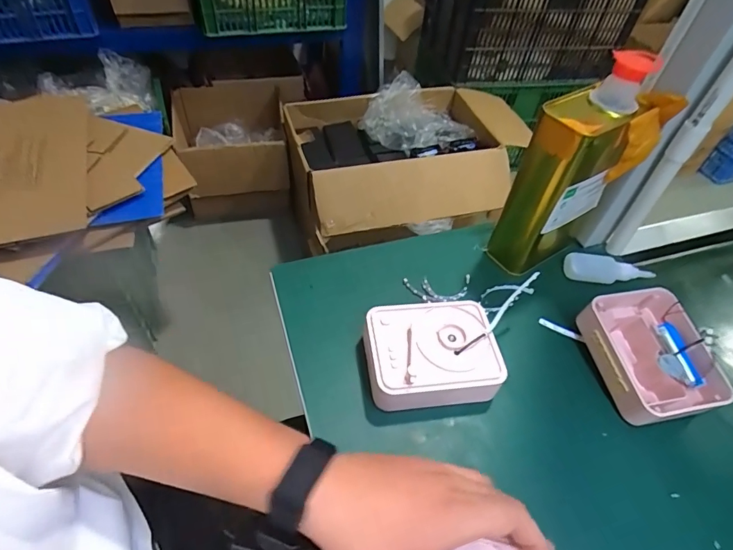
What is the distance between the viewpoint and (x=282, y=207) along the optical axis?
1.586 meters

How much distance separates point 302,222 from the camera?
157.2 centimetres

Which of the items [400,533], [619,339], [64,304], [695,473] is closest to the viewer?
[400,533]

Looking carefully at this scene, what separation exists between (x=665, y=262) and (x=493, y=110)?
1113mm

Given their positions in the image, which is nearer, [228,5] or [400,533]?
[400,533]

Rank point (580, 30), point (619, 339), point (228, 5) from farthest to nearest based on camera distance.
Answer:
1. point (580, 30)
2. point (228, 5)
3. point (619, 339)

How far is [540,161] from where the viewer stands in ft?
1.510

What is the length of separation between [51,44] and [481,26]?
49.32 inches

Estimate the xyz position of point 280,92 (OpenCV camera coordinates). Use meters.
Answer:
(-0.315, -0.665, 1.590)

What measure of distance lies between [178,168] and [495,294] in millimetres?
821

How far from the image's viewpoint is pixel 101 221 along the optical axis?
892 mm

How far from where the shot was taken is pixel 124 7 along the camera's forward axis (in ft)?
4.135

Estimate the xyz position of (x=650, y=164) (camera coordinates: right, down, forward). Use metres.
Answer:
(0.312, -0.122, 0.478)

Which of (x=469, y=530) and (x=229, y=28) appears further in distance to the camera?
(x=229, y=28)

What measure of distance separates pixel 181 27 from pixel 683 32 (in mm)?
1325

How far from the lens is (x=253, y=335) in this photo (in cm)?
181.9

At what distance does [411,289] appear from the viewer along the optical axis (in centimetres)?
51.9

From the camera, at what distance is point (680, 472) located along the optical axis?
0.410 m

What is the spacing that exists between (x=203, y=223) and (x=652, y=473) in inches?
57.97

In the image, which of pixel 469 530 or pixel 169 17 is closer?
pixel 469 530

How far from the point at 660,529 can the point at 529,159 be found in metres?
0.371

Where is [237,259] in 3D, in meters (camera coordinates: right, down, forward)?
(-0.493, -0.059, 1.660)

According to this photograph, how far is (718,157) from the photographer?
6.170 ft
